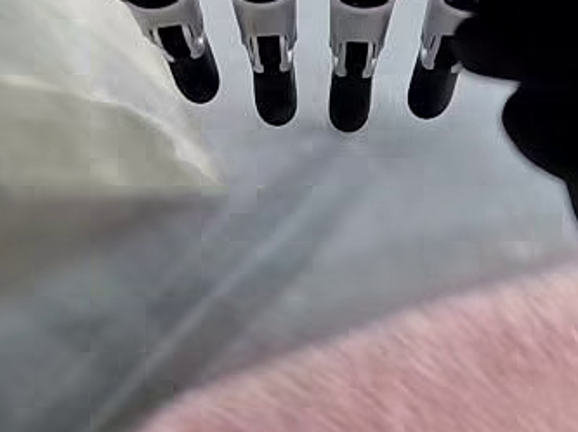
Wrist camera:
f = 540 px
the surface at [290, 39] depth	0.156 meters
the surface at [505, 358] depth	0.202 meters
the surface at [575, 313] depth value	0.197 meters
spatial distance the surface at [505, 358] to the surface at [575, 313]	0.030 meters
